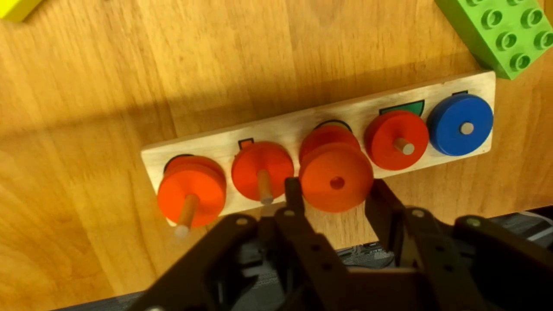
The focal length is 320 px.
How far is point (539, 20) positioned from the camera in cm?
16.6

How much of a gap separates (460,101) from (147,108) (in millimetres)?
177

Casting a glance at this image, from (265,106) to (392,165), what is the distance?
0.082 m

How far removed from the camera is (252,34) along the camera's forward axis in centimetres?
17.3

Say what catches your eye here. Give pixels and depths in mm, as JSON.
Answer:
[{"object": "wooden holder", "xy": [277, 125], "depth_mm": 179}, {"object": "blue token", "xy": [458, 134], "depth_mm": 183}, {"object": "orange token", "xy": [332, 166], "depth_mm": 153}, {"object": "red token", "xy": [326, 135], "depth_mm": 170}]

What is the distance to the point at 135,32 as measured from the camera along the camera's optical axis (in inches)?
6.58

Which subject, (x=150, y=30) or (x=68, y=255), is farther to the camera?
(x=68, y=255)

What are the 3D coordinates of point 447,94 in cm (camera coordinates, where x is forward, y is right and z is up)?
(18.3, 9.8, 3.6)

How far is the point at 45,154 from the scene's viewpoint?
186 millimetres

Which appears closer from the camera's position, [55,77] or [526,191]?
[55,77]

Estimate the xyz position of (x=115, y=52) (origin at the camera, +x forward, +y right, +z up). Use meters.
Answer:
(0.170, -0.087, 0.056)

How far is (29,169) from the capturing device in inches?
7.42

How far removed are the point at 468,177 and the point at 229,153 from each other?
0.168 m

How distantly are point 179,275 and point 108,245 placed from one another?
152mm

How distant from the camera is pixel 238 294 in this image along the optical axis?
0.375 ft

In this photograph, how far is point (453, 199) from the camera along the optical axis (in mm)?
229

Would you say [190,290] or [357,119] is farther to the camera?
[357,119]

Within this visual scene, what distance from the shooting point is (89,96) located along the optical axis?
0.579 ft
